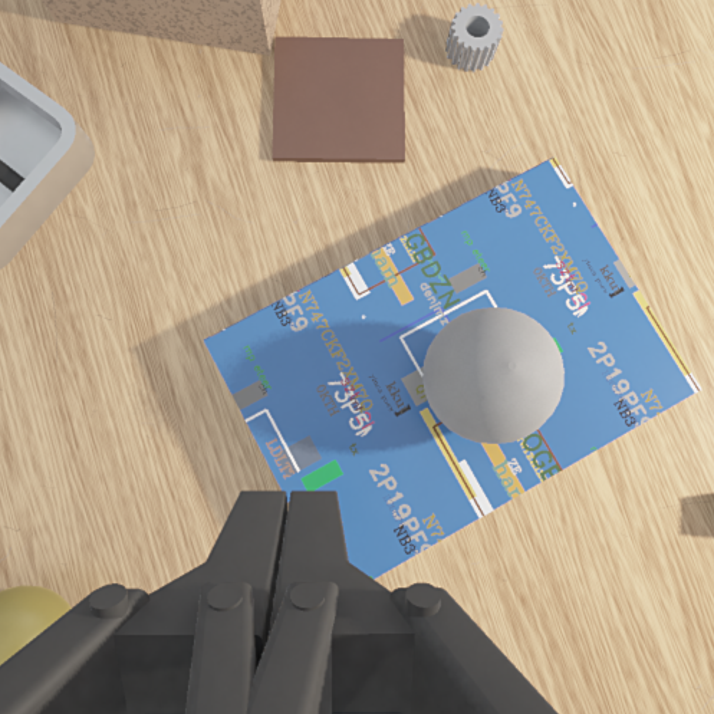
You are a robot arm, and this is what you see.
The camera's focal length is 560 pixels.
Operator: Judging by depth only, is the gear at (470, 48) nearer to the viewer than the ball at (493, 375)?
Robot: no
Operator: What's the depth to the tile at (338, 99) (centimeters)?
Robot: around 35.5 centimeters
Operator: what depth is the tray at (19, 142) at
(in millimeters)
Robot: around 345 millimeters
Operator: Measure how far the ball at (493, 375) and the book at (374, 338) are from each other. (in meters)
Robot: around 0.086 meters
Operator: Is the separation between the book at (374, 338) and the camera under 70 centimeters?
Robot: yes
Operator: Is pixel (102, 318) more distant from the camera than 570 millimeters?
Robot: no
